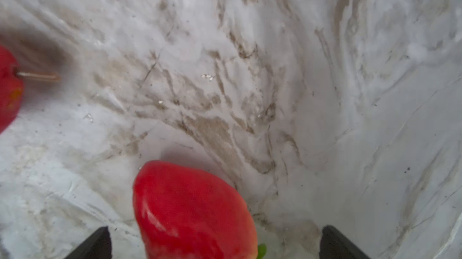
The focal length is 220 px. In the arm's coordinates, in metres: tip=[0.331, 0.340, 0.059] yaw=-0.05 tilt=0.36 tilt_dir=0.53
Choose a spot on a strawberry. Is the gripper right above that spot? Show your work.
Strawberry: pixel (190, 224)
Going straight down, the gripper lands at: (214, 237)
Error right in the picture: about -0.009 m
Error up in the picture: about 0.007 m
Picture right, in the arm's axes = (cos(yaw), sin(yaw)) = (cos(-0.05), sin(-0.05)) = (0.999, -0.050)
Picture up, in the arm's axes = (-sin(yaw), cos(yaw)) = (0.050, 0.999)
Move = error right * picture right + error up * picture up = -0.009 * (0.999, -0.050) + 0.007 * (0.050, 0.999) = (-0.009, 0.007) m
Goal = tip + move = (0.331, 0.340) + (-0.009, 0.007) = (0.322, 0.347) m
Length of the move = sqrt((-0.009)^2 + 0.007^2) = 0.011 m
Lined up (within 0.02 m)? 0.011 < 0.02, so yes
